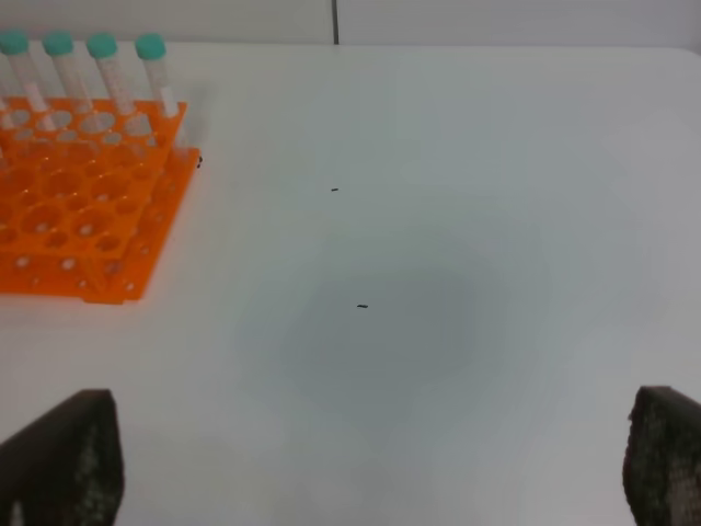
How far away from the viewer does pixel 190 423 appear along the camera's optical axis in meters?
0.414

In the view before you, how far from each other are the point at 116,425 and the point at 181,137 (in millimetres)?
455

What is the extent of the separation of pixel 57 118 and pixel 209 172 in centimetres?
12.3

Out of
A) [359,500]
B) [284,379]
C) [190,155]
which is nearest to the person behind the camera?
[359,500]

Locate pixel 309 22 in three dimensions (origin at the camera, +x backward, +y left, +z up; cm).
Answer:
(-66.3, 3.8, 24.4)

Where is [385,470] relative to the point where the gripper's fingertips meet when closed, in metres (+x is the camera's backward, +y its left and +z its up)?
(-0.268, -0.017, -0.088)

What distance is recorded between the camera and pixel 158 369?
44.1 centimetres

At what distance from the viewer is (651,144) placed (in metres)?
0.556

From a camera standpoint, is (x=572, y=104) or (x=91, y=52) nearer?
(x=91, y=52)

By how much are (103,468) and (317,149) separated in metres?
0.484

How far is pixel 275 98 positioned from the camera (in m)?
0.626

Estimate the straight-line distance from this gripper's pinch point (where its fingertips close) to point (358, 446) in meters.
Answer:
0.289

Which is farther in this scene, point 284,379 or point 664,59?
point 664,59

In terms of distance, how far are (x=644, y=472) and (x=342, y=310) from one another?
1.161 feet

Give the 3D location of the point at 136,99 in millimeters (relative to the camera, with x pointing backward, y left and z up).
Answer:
(-633, 201, 160)

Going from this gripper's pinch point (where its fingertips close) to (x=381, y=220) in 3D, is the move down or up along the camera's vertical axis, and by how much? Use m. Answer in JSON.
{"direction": "up", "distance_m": 0.067}

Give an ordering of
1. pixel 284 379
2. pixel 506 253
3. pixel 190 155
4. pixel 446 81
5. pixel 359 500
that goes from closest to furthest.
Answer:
pixel 359 500 → pixel 284 379 → pixel 506 253 → pixel 190 155 → pixel 446 81

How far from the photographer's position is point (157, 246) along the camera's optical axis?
498 mm

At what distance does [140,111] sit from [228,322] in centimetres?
18.8

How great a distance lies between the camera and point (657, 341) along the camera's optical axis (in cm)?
43.4

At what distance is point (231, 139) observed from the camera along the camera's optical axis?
59.1cm

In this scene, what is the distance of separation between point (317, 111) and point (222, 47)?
151mm

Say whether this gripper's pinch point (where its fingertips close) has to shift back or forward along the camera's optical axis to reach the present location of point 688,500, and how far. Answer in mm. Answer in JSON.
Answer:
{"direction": "back", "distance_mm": 19}

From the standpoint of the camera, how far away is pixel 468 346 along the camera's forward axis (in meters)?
0.439

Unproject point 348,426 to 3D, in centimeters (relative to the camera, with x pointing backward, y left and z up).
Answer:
(-40.7, -0.1, -9.8)

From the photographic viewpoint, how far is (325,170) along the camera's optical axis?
1.832 feet

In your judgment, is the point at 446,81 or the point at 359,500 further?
the point at 446,81
